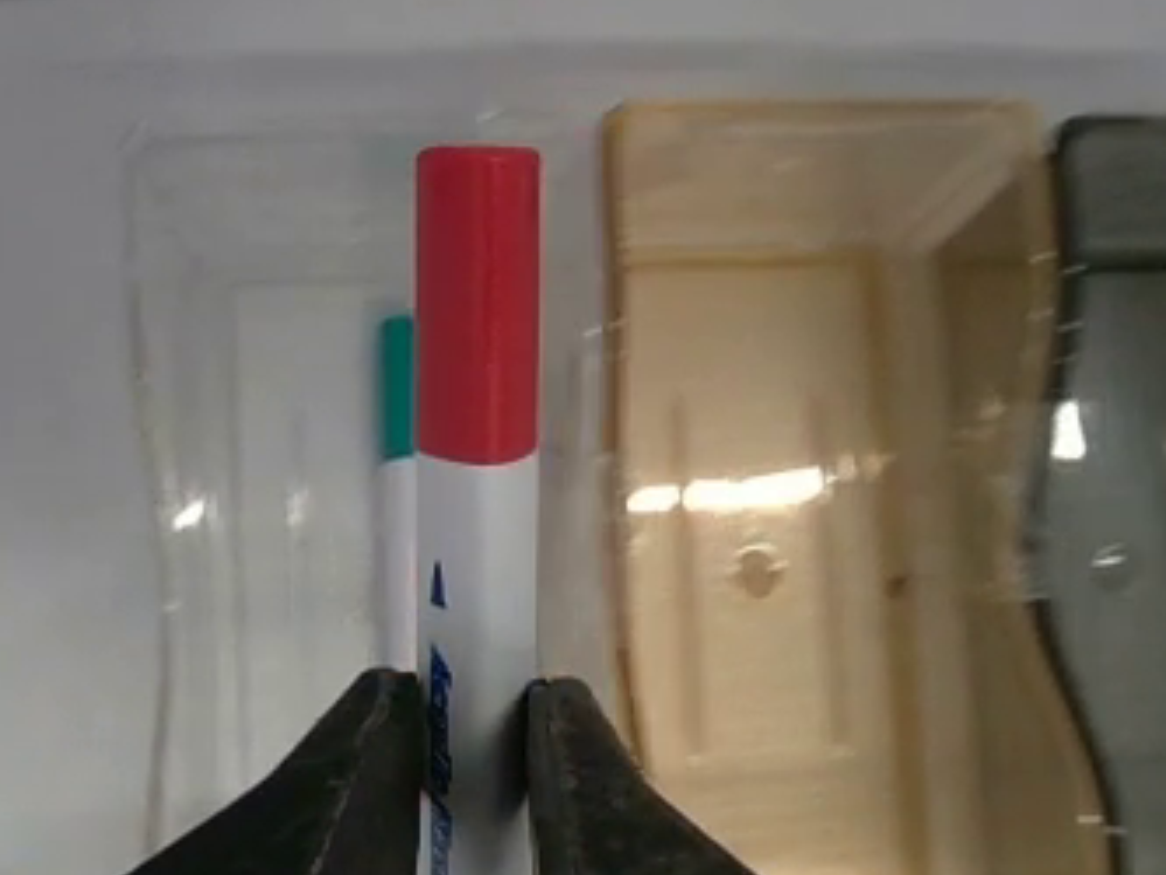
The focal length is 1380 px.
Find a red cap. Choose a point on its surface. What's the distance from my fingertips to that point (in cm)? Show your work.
Where the fingertips would meet: at (474, 701), depth ≈ 14.9 cm
Red cap: at (474, 190), depth ≈ 12.9 cm
Forward = object depth − fingertip depth = 12.9 − 14.9 = -2.0 cm
Right of the fingertips ≈ 0.1 cm
Down from the fingertips ≈ -5.0 cm
Total distance = √(forward² + right² + down²) = √((-2.0)² + 0.1² + (-5.0)²) = 5.4 cm
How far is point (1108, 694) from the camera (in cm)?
29.7
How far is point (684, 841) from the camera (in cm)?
9.5
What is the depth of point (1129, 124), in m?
0.24
